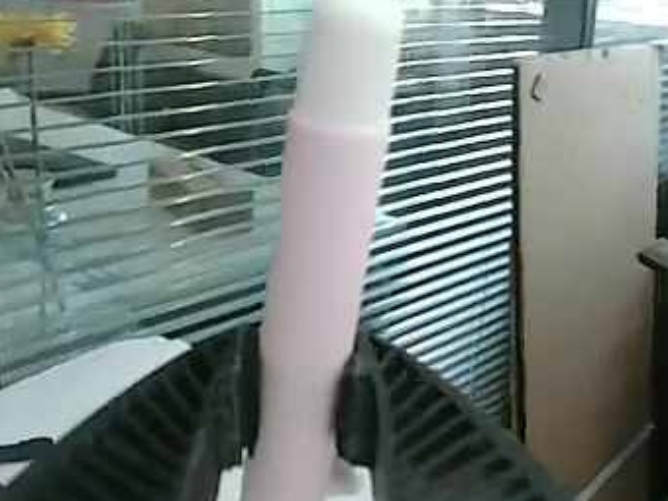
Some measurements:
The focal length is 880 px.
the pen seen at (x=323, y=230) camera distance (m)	0.123
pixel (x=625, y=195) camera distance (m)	1.447
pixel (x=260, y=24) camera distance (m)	0.903
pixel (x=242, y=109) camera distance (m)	0.916
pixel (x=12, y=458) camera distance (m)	0.660
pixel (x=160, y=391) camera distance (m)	0.119
